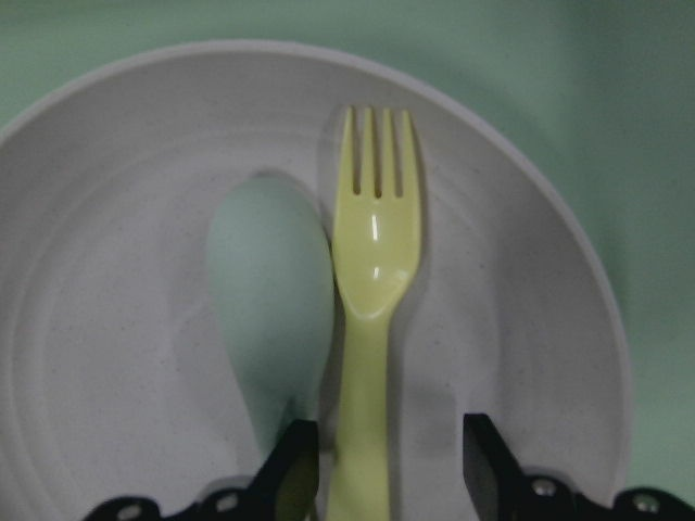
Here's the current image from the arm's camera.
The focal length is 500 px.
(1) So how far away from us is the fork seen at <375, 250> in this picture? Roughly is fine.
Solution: approximately 15 cm
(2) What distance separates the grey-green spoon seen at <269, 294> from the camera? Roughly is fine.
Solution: approximately 14 cm
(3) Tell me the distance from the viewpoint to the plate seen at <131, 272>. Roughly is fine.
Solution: approximately 16 cm
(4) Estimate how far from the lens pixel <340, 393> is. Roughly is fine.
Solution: approximately 16 cm
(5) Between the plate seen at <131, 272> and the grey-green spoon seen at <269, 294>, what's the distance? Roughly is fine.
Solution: approximately 5 cm
